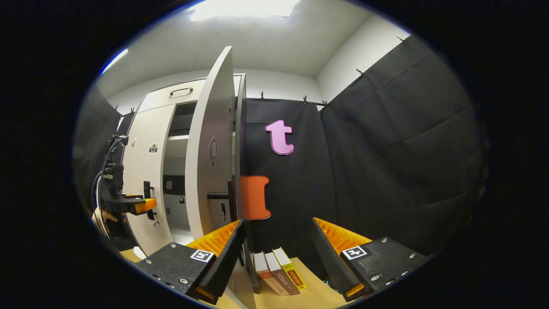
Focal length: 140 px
Taking depth into account, the spot at (x=283, y=95) and the spot at (x=305, y=72) are 88.8cm apart.
Of the spot at (x=200, y=199) and the spot at (x=164, y=114), the one with the larger depth is the spot at (x=164, y=114).
The camera's distance to the spot at (x=288, y=235) comes out to 71.8cm.
The photo places the spot at (x=203, y=102) at a depth of 15.1cm.
